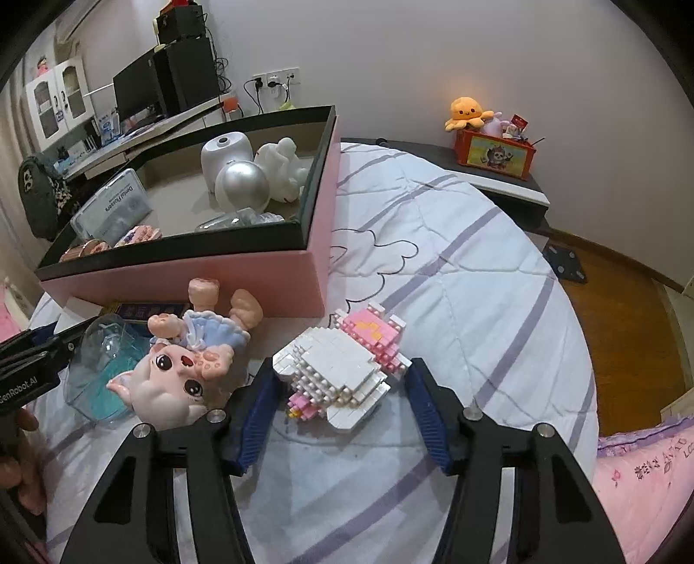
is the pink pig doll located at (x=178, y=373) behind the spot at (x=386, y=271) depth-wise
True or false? False
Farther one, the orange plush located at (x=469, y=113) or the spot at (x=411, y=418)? orange plush located at (x=469, y=113)
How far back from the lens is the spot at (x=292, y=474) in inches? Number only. 3.6
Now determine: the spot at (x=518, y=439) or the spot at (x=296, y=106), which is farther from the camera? spot at (x=296, y=106)
